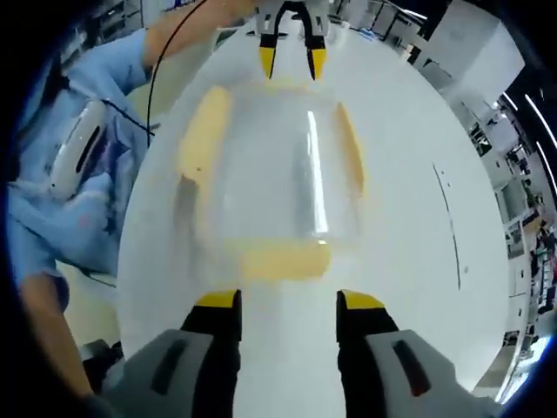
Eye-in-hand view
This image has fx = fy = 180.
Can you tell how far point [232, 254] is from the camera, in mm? 185 millimetres, roughly.
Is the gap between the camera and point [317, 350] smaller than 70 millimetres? no
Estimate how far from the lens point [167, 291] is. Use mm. Roughly 155 millimetres.
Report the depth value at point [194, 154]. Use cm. Somewhere near 22.0 centimetres.
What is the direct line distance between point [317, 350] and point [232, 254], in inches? Estimated: 5.7 inches.
